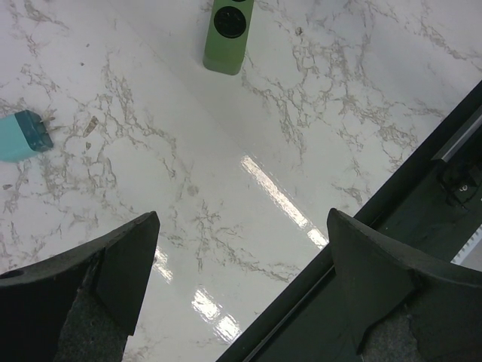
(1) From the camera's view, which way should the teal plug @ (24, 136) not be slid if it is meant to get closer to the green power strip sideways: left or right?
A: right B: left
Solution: B: left
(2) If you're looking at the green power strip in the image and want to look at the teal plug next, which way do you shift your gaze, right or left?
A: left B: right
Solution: A: left
